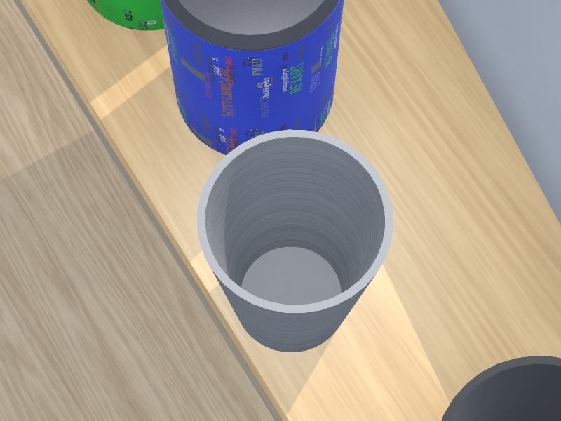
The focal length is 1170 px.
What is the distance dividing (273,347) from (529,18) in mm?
174

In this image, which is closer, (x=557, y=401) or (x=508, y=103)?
(x=557, y=401)

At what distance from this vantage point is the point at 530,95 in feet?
1.66

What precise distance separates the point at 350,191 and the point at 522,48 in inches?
4.13

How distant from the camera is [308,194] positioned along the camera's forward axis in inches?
18.73

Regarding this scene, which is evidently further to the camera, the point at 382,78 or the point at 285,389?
the point at 382,78

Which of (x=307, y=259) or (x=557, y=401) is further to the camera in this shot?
(x=307, y=259)

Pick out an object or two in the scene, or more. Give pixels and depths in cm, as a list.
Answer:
- cup [294,234]: 50.9 cm

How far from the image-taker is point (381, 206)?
0.43 m

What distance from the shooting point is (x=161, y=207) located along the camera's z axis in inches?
20.88

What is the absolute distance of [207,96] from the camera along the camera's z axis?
48.6 cm

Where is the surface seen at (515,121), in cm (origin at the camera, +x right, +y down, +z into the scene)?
(10.7, -4.1, 53.4)

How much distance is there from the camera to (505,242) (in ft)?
1.72

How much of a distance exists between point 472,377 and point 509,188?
91 mm

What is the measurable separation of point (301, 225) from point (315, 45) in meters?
0.08

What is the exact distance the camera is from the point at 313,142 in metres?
0.44

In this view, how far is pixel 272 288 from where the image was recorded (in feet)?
1.68

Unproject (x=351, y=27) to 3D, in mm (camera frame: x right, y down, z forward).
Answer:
(34, -88, 565)
